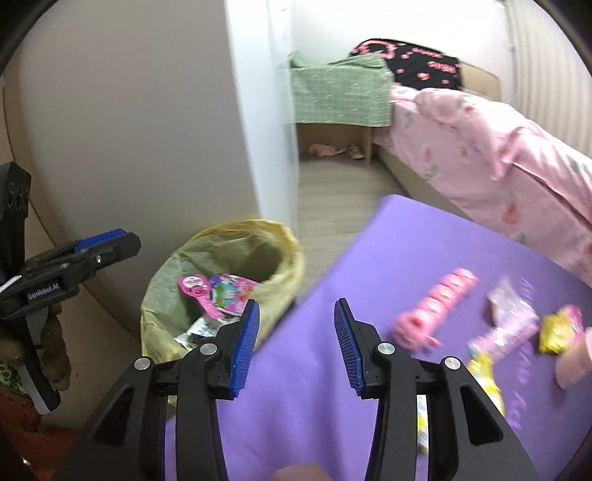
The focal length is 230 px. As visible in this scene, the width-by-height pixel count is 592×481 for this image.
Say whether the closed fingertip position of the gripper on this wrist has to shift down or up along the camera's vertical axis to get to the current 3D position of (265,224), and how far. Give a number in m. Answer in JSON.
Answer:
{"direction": "up", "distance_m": 0.073}

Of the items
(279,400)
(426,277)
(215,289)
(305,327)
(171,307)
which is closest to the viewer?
(279,400)

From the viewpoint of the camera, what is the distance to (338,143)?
1855 mm

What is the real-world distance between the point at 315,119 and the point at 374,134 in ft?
1.69

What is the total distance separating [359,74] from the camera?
1202 mm

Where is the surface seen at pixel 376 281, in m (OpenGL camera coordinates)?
(0.097, -0.039, -0.260)

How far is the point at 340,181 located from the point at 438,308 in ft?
4.83

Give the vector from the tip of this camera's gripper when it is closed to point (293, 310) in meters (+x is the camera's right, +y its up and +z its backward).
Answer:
(-0.002, -0.031, -0.116)

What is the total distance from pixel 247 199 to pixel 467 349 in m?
0.34

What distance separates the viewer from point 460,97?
19.67 inches

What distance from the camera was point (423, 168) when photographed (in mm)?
991

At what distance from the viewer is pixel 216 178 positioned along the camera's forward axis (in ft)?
0.97

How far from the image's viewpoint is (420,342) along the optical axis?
17.1 cm

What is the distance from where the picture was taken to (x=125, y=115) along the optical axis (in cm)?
20.8

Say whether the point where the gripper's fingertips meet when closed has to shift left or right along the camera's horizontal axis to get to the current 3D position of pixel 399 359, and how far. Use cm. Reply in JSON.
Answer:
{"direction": "right", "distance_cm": 3.5}

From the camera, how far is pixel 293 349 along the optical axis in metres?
0.21

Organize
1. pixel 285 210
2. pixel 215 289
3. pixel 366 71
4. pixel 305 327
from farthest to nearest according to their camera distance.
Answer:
pixel 366 71
pixel 285 210
pixel 215 289
pixel 305 327

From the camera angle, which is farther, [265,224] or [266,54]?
[266,54]

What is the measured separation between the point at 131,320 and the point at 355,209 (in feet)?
3.98

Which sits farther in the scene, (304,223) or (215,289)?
(304,223)

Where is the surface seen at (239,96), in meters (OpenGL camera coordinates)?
(-0.066, 0.179, -0.220)

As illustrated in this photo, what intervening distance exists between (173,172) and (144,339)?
23.1 cm

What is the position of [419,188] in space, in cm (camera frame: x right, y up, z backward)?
(67.6, 33.2, -108.3)

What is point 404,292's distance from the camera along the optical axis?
0.24m

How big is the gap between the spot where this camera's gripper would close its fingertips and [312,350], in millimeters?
99

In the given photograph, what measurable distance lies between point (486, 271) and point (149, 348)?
46.0cm
